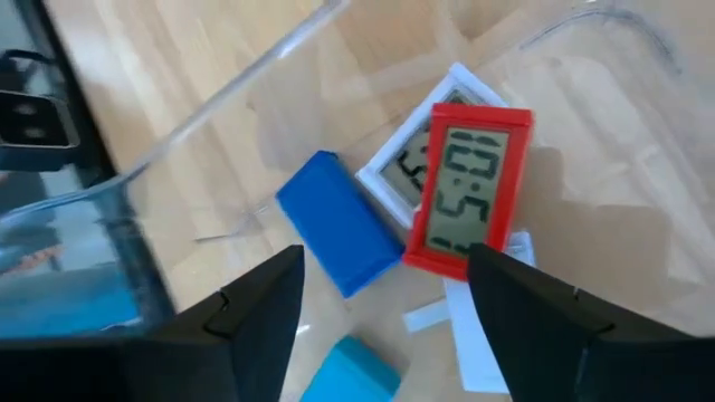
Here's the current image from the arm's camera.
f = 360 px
gripper line to the red clock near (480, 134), vertical (wrist cam)	3.2 centimetres up.
left or right from the fingertips to the red clock	Right.
